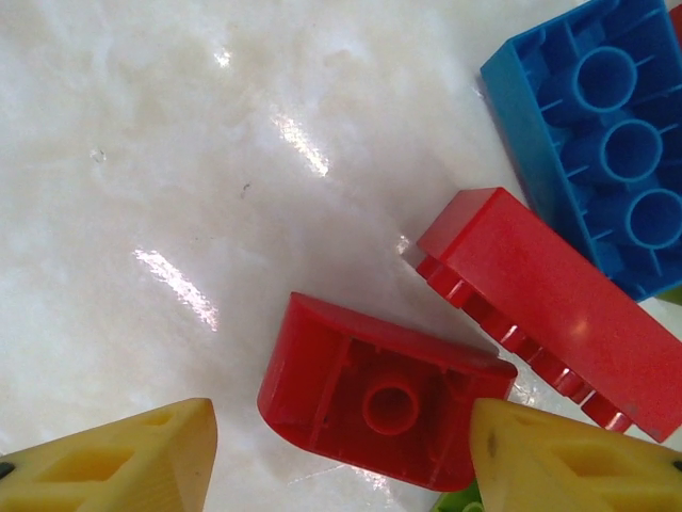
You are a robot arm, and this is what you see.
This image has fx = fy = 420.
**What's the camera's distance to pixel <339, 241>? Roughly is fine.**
around 115 mm

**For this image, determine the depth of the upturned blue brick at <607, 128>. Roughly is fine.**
around 89 mm

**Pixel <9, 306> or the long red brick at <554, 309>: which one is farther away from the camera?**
pixel <9, 306>

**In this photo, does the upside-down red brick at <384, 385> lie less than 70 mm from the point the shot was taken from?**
no

